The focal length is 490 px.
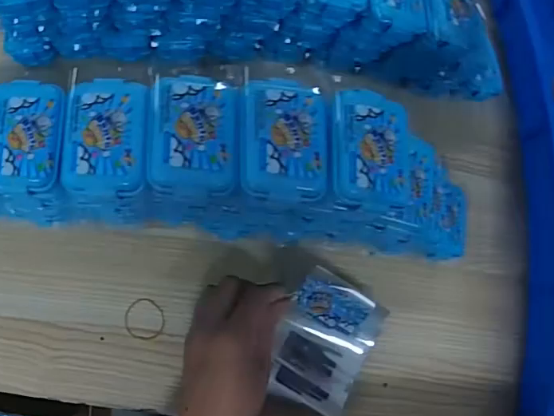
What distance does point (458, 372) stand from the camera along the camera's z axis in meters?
0.416

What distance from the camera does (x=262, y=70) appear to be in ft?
1.384

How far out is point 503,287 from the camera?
439mm

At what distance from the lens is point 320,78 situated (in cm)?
43.7

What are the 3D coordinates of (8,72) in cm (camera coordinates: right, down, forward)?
(-24.1, -14.2, 40.9)

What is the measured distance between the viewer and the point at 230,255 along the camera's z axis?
39.5cm

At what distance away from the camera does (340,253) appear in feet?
1.345

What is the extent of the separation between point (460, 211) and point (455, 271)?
0.074 m

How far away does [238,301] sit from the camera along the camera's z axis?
0.318 metres

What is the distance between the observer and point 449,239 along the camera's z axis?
14.87 inches

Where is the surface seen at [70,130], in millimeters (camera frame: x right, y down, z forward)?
(-95, -39, 218)

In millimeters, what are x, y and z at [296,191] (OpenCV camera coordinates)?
(9, -8, 231)

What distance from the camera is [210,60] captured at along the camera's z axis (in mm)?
408
